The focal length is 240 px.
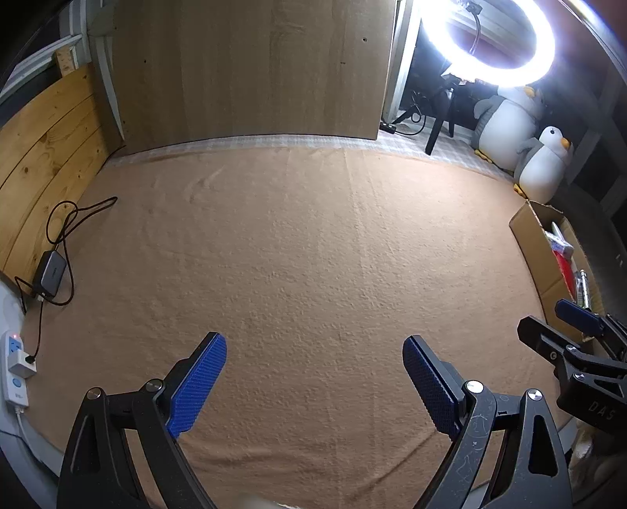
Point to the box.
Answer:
[537, 250]

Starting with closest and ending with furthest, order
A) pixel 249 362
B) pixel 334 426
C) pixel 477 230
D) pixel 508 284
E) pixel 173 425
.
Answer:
1. pixel 173 425
2. pixel 334 426
3. pixel 249 362
4. pixel 508 284
5. pixel 477 230

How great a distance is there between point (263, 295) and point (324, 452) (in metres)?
0.157

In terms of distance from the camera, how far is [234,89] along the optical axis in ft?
1.163

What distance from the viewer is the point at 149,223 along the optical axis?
273mm

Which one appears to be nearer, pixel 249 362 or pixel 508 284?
pixel 249 362

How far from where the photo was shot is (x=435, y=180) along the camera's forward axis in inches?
14.54

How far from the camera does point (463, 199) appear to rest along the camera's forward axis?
352 millimetres

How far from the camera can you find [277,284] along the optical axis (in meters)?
0.243

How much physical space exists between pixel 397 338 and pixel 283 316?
0.112 metres

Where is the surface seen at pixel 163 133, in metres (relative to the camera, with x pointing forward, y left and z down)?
(0.397, 0.331, -0.296)

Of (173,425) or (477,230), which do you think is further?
(477,230)

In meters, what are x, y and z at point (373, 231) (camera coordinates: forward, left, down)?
(0.291, -0.071, -0.045)

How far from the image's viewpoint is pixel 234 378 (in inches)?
7.49

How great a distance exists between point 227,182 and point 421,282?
29.0 centimetres

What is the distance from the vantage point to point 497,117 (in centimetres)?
38.1

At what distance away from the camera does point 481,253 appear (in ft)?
0.953

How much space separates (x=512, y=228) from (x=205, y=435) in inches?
20.35

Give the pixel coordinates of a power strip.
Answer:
[15, 392]
